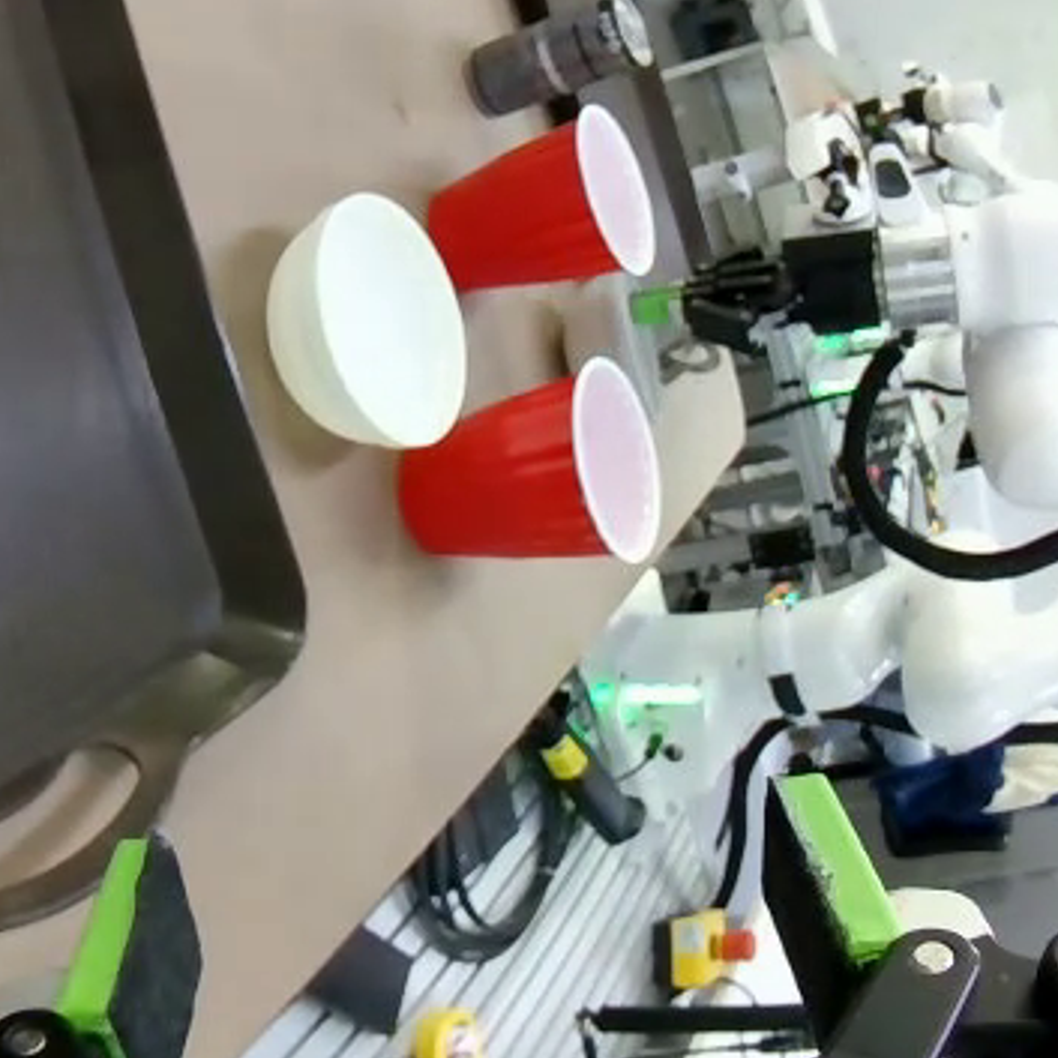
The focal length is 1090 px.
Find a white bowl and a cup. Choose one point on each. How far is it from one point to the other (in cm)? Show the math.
White bowl: at (364, 319), depth ≈ 46.5 cm
Cup: at (552, 472), depth ≈ 47.8 cm
Offset in the image plane ≈ 10.6 cm
Depth offset = 47.8 - 46.5 = 1.3 cm
Straight-line distance = √(offset in the image plane² + depth offset²) = √(10.6² + 1.3²) = 10.7 cm
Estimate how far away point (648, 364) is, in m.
0.856
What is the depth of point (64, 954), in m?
0.301
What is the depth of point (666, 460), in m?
0.898
